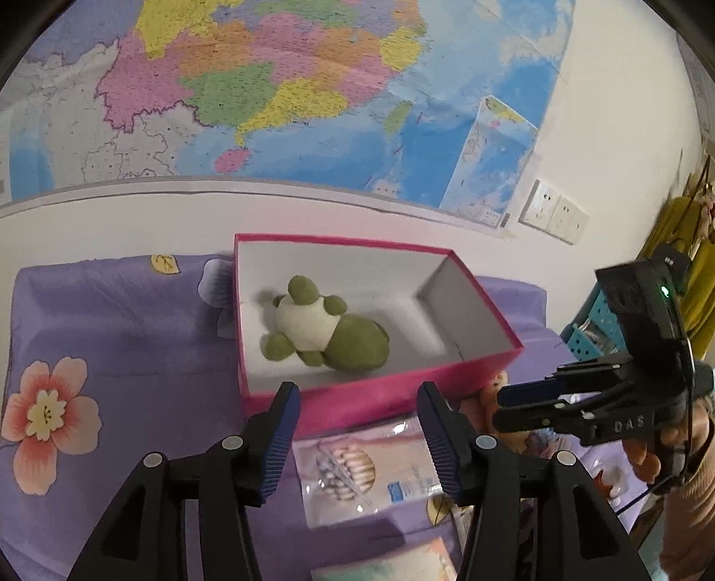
Prompt: what depth is the beige plush animal located at (491, 392) at
Response: 296 millimetres

Prompt: whether the point at (410, 163) is farther from the viewer than the map located at (289, 84)
(yes/no)
Response: Yes

Prompt: is the camera less than 500 millimetres away from the point at (135, 379)
(yes/no)
Response: Yes

Prompt: What's the depth of the pink box located at (381, 397) in this frame?
Response: 212 millimetres

Prompt: The point at (511, 308) vs the purple floral cloth located at (118, 342): how much deeper into the scene is the first?
Response: 287 millimetres

Prompt: How much deeper does the point at (456, 343) sit in the image than the point at (313, 340)?
Response: 111 millimetres

Prompt: Determine whether the point at (429, 222) is positioned at a distance of less than 640 millimetres from the camera. (yes/no)
Response: Yes

Prompt: So how far away from us is the point at (449, 250) in this picture?
Response: 378 millimetres

